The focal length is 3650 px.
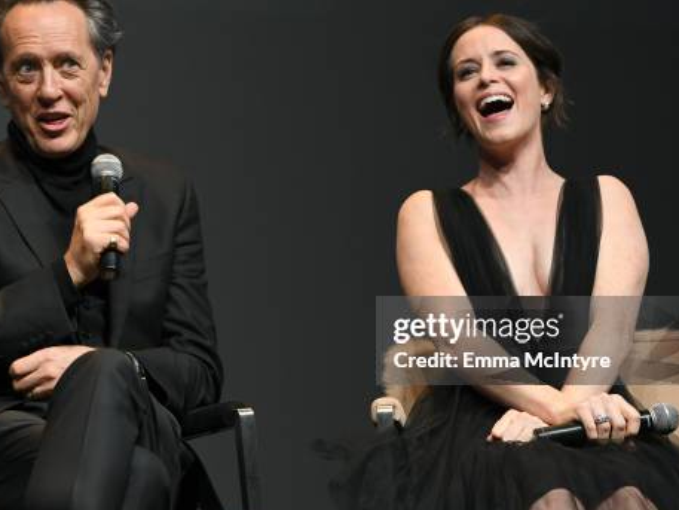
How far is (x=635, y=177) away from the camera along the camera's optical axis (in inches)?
357

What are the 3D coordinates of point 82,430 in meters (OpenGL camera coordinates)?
(-0.39, -0.27, -5.52)

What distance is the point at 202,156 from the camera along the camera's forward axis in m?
8.78

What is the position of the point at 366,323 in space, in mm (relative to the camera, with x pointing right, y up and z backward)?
(65, -167, -8916)

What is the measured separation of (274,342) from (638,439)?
2540 mm

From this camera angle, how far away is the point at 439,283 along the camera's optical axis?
6.80 m

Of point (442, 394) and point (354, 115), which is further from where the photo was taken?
point (354, 115)

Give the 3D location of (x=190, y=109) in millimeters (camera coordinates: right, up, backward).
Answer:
(-357, 350, -8776)

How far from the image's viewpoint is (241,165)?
8848 mm

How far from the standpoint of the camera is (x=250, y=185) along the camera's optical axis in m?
8.86

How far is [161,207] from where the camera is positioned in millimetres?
6910

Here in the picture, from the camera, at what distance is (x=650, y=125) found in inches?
357

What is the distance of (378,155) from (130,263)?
7.44 ft

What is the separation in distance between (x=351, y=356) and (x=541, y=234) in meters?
1.98

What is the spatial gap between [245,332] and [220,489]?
15.1 inches

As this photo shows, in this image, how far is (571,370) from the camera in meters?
6.64

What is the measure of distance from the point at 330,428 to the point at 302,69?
0.88 m

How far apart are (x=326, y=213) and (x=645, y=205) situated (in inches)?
31.5

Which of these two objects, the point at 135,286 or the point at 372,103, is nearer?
the point at 135,286

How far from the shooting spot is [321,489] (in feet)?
29.5

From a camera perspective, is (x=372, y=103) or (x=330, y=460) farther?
(x=372, y=103)
